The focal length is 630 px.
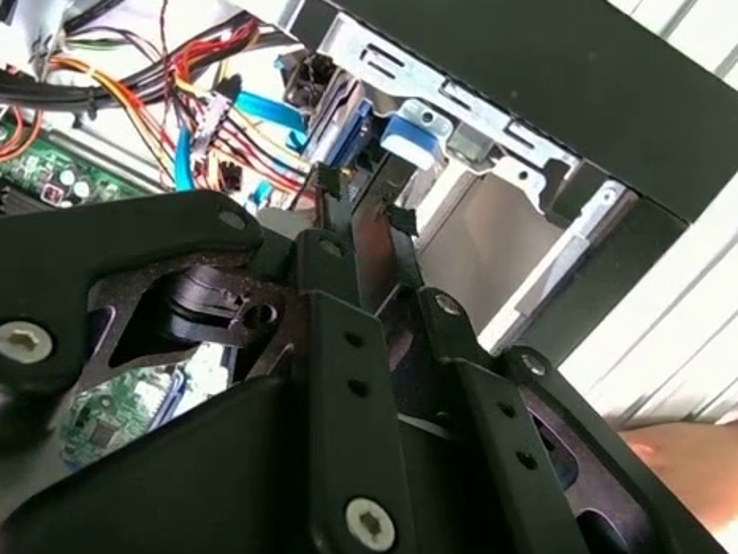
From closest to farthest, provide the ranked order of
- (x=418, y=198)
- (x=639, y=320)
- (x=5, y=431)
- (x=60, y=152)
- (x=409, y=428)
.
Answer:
(x=5, y=431) → (x=409, y=428) → (x=418, y=198) → (x=60, y=152) → (x=639, y=320)

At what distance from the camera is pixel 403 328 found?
0.426 feet

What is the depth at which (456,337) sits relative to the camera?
0.402ft

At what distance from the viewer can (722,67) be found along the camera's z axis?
345 mm

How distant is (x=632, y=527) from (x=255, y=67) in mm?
293

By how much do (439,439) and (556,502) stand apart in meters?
0.02

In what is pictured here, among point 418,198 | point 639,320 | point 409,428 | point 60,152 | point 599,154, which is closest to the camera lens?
point 409,428

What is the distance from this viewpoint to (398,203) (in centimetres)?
21.8

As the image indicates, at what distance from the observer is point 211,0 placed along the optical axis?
31.1cm

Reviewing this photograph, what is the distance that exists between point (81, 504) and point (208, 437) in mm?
17

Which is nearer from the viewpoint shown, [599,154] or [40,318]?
[40,318]

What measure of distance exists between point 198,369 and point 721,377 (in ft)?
1.16

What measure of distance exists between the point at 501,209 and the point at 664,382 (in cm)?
22.5

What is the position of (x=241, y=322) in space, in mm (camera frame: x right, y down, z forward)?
(-23, 8, 111)

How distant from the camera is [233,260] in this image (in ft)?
0.35

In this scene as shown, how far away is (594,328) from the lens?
0.21 meters

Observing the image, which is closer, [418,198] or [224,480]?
[224,480]

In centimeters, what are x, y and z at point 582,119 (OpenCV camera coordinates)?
(5.9, -4.4, 17.8)

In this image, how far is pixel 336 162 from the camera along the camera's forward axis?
0.20m

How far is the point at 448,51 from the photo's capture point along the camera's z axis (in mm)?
168

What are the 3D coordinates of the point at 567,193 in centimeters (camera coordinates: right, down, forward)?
(6.0, -2.5, 19.4)

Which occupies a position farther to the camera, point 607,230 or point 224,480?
point 607,230

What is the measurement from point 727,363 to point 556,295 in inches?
11.81
